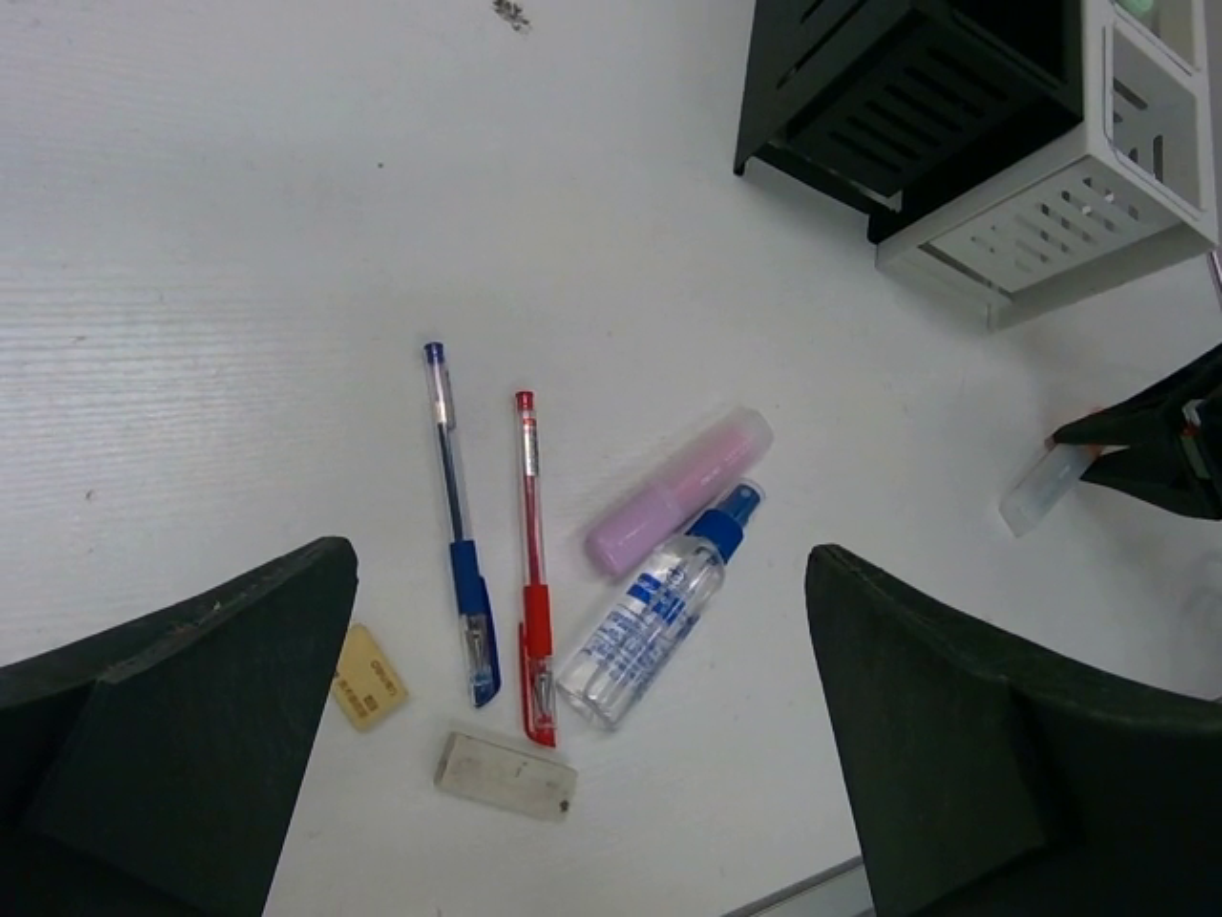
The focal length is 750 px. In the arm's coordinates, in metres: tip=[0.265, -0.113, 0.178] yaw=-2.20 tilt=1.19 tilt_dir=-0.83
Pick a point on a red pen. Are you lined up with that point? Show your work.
Red pen: at (537, 606)
Spot straight below the gripper: (404, 608)
Error right in the image ≈ 0.052 m
Error up in the image ≈ 0.002 m
Image right, in the arm's axes = (cos(yaw), sin(yaw)) = (cos(-2.20), sin(-2.20)) = (-0.589, -0.808)
Image up, in the arm's axes = (-sin(yaw), cos(yaw)) = (0.808, -0.589)
Move = error right · image right + error up · image up = 0.052 · (-0.589, -0.808) + 0.002 · (0.808, -0.589) = (-0.029, -0.043) m
Target = tip + move = (0.265, -0.113) + (-0.029, -0.043) = (0.236, -0.156) m
Length of the move = √((-0.029)² + (-0.043)²) = 0.052 m
Lined up (within 0.02 m)? 0.052 ≥ 0.02, so no
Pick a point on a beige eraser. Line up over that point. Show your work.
Beige eraser: at (367, 686)
Spot straight below the gripper: (404, 608)
Error right in the image ≈ -0.014 m
Error up in the image ≈ -0.029 m
Image right, in the arm's axes = (cos(yaw), sin(yaw)) = (cos(-2.20), sin(-2.20)) = (-0.589, -0.808)
Image up, in the arm's axes = (-sin(yaw), cos(yaw)) = (0.808, -0.589)
Move = error right · image right + error up · image up = -0.014 · (-0.589, -0.808) + (-0.029) · (0.808, -0.589) = (-0.015, 0.028) m
Target = tip + move = (0.265, -0.113) + (-0.015, 0.028) = (0.250, -0.085) m
Length of the move = √((-0.015)² + 0.028²) = 0.032 m
Already lined up (within 0.02 m)? 0.032 ≥ 0.02, so no
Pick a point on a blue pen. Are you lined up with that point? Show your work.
Blue pen: at (464, 564)
Spot straight below the gripper: (404, 608)
Error right in the image ≈ 0.021 m
Error up in the image ≈ 0.018 m
Image right, in the arm's axes = (cos(yaw), sin(yaw)) = (cos(-2.20), sin(-2.20)) = (-0.589, -0.808)
Image up, in the arm's axes = (-sin(yaw), cos(yaw)) = (0.808, -0.589)
Move = error right · image right + error up · image up = 0.021 · (-0.589, -0.808) + 0.018 · (0.808, -0.589) = (0.002, -0.028) m
Target = tip + move = (0.265, -0.113) + (0.002, -0.028) = (0.267, -0.141) m
Length of the move = √(0.002² + (-0.028)²) = 0.028 m
Lined up (within 0.02 m)? 0.028 ≥ 0.02, so no
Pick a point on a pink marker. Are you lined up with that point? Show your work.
Pink marker: at (701, 472)
Spot straight below the gripper: (404, 608)
Error right in the image ≈ 0.127 m
Error up in the image ≈ 0.065 m
Image right, in the arm's axes = (cos(yaw), sin(yaw)) = (cos(-2.20), sin(-2.20)) = (-0.589, -0.808)
Image up, in the arm's axes = (-sin(yaw), cos(yaw)) = (0.808, -0.589)
Move = error right · image right + error up · image up = 0.127 · (-0.589, -0.808) + 0.065 · (0.808, -0.589) = (-0.022, -0.141) m
Target = tip + move = (0.265, -0.113) + (-0.022, -0.141) = (0.243, -0.254) m
Length of the move = √((-0.022)² + (-0.141)²) = 0.143 m
Lined up (within 0.02 m)? 0.143 ≥ 0.02, so no
